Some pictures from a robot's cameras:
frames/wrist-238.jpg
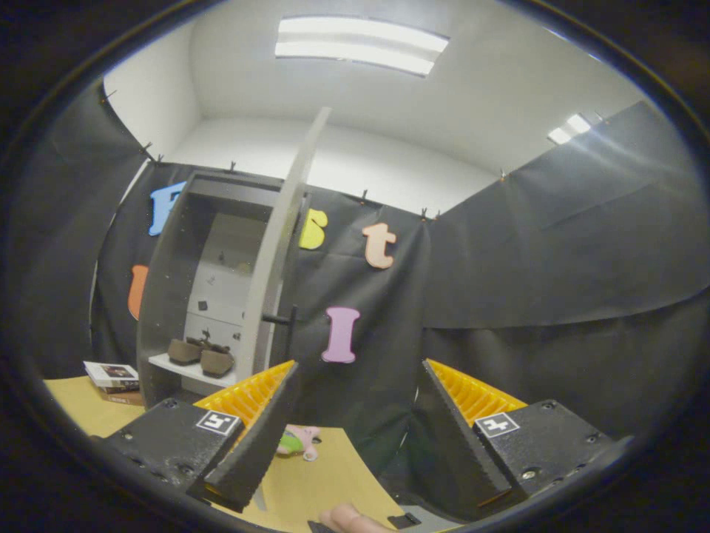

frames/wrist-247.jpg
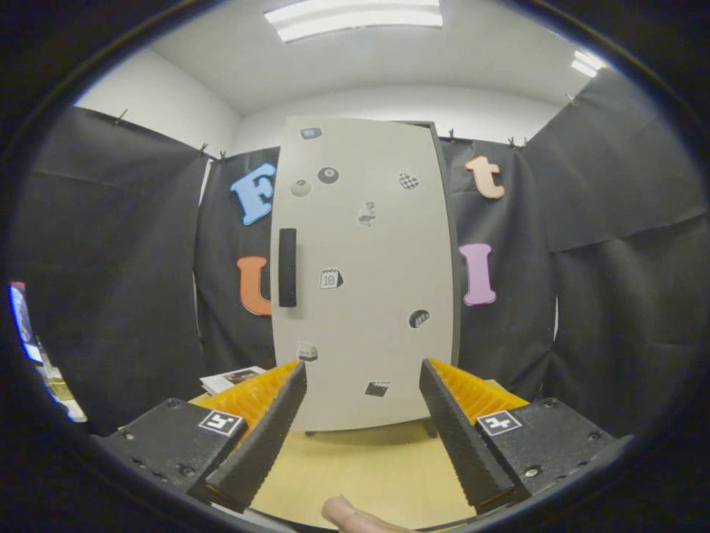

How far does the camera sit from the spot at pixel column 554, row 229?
777 millimeters

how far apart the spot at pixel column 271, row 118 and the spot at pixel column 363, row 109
955 millimeters

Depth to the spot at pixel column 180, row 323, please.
954 millimeters

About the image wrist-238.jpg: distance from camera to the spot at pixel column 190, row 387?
622 millimeters

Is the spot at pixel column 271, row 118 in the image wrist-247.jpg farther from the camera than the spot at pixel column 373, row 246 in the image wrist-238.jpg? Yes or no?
yes

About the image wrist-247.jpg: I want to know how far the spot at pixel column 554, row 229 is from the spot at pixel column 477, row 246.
409 millimeters

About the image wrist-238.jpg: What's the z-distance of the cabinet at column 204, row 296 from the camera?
728 millimeters

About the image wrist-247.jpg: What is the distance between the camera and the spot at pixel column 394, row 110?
1523 millimeters

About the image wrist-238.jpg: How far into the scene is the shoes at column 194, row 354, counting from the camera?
538 millimeters

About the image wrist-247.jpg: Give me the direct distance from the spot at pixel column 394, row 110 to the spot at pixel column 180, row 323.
2251 millimeters

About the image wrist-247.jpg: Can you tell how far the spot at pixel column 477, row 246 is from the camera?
985 millimeters

